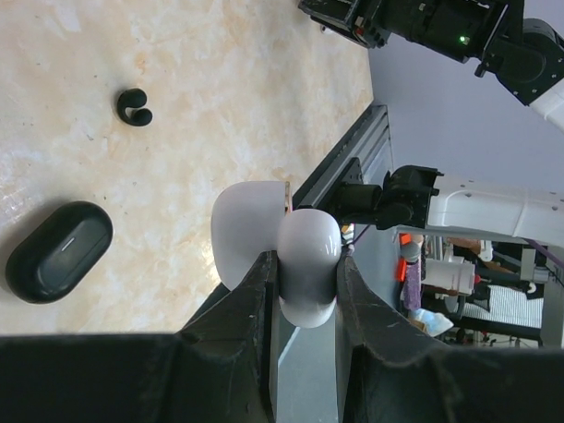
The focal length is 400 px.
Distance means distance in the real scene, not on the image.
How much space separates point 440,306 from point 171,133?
1.82 metres

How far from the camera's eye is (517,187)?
1.656 ft

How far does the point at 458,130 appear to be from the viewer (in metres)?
0.79

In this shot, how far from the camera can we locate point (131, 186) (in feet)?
0.98

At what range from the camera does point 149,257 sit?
1.046 ft

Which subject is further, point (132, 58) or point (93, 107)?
point (132, 58)

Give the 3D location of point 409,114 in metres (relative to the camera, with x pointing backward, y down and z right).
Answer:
(-0.824, -0.205, 0.268)

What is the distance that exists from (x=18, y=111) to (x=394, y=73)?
70.4cm

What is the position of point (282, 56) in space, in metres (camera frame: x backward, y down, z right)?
(-0.468, -0.181, 0.001)

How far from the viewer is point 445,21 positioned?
1.321 ft

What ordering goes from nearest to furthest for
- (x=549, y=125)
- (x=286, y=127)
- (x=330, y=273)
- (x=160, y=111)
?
(x=330, y=273)
(x=160, y=111)
(x=286, y=127)
(x=549, y=125)

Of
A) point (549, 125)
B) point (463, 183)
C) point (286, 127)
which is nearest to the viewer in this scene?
point (286, 127)

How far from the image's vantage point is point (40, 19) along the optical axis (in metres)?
0.24

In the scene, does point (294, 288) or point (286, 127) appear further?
point (286, 127)

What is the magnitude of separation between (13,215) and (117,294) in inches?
3.58

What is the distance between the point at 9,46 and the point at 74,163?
71 millimetres

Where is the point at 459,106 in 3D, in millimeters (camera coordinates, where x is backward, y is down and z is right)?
(-767, -207, 351)

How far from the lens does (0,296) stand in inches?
9.04

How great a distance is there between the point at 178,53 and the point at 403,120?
61.7 cm

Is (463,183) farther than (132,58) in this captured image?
Yes

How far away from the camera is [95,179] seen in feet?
0.90

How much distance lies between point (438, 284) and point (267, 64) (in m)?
0.94

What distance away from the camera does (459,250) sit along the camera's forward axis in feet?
3.94
